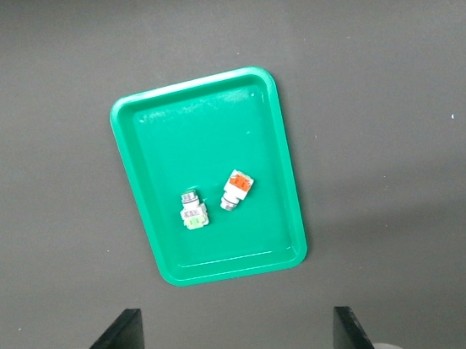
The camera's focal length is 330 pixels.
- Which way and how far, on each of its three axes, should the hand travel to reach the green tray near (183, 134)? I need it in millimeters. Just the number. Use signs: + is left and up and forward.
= (+116, +146, +386)
